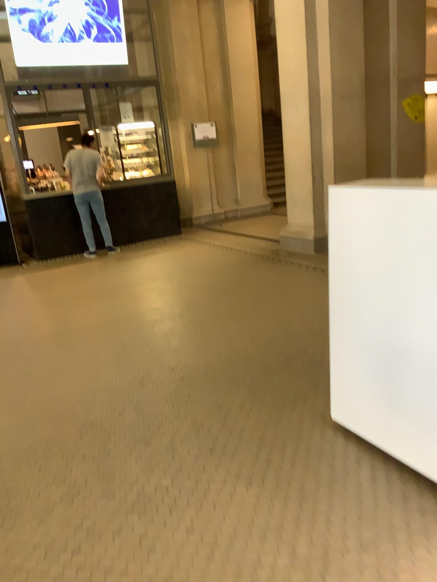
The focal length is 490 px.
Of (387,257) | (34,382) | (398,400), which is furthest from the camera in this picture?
(34,382)

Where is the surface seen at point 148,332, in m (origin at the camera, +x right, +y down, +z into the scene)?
(-0.58, 0.34, 3.92)

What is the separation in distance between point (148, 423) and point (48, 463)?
1.73ft

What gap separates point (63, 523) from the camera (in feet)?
6.38

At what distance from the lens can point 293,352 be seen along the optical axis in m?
3.29

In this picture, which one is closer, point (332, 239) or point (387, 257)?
point (387, 257)

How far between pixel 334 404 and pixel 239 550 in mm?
857

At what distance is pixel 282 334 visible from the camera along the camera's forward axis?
361 cm

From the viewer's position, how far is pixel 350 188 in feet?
6.04

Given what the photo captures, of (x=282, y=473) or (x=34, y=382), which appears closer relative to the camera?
(x=282, y=473)

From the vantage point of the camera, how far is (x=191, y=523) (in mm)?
1872

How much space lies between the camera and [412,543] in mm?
1681

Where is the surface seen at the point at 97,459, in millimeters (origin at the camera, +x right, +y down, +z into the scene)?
(-583, 816, 2326)

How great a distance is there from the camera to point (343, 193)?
6.11 feet

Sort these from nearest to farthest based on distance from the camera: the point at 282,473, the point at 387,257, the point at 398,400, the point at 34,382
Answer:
the point at 387,257 < the point at 398,400 < the point at 282,473 < the point at 34,382

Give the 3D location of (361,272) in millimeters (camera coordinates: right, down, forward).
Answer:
(555, -64, 1890)

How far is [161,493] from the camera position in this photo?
2051mm

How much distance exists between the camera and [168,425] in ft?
8.37

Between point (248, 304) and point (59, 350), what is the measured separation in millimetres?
1626

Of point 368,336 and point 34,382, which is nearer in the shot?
point 368,336

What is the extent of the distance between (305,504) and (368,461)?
378mm

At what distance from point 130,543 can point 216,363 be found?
1520 millimetres

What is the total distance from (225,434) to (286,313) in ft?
5.76
